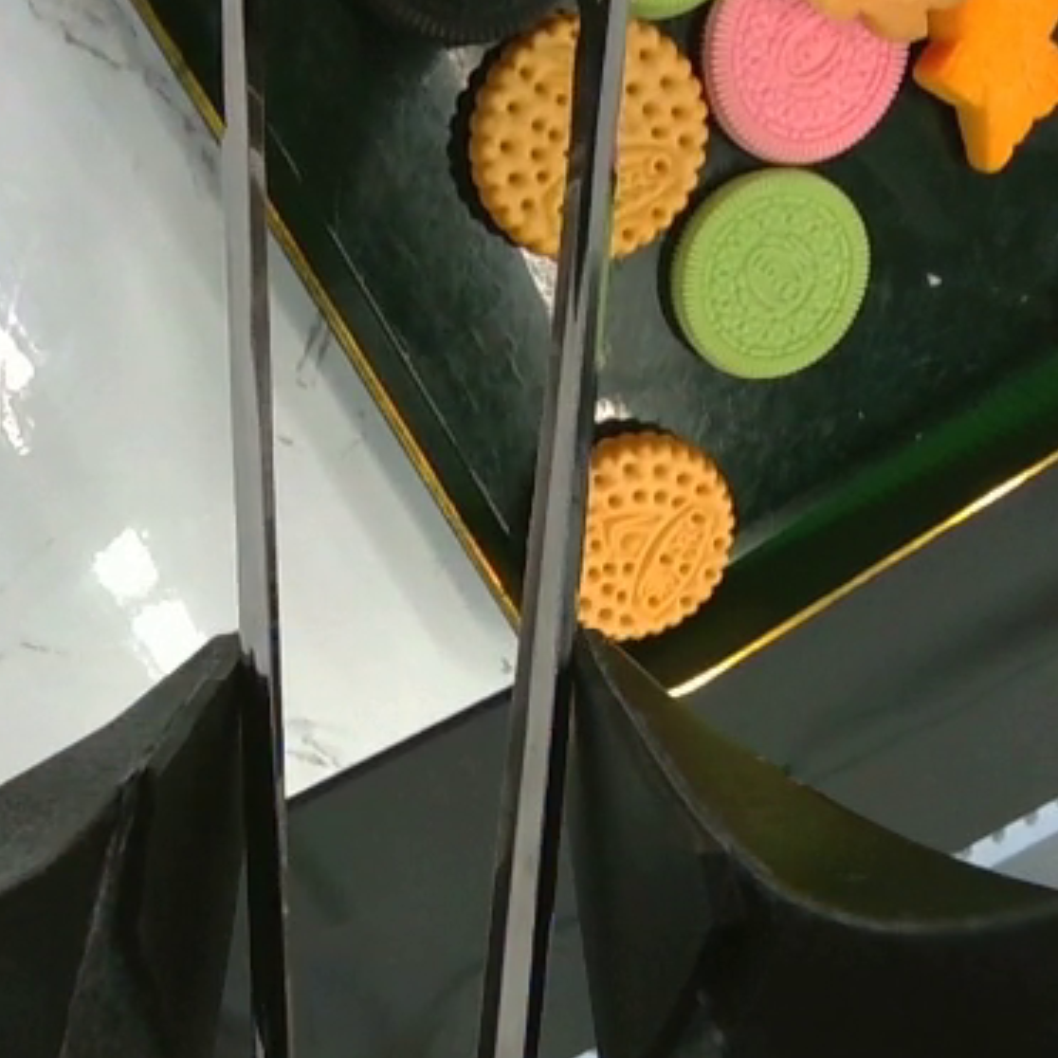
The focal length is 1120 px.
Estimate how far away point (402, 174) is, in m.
0.22
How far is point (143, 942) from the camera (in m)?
0.09
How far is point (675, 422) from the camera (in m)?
0.25
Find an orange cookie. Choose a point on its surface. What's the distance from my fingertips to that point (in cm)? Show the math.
Where the fingertips would meet: at (401, 658), depth ~ 14.9 cm
Orange cookie: at (661, 507), depth ~ 24.6 cm
Forward = object depth - fingertip depth = 24.6 - 14.9 = 9.7 cm
Right of the fingertips ~ 5.6 cm
Down from the fingertips ~ -2.1 cm
Total distance = sqrt(forward**2 + right**2 + down**2) = sqrt(9.7**2 + 5.6**2 + (-2.1)**2) = 11.4 cm
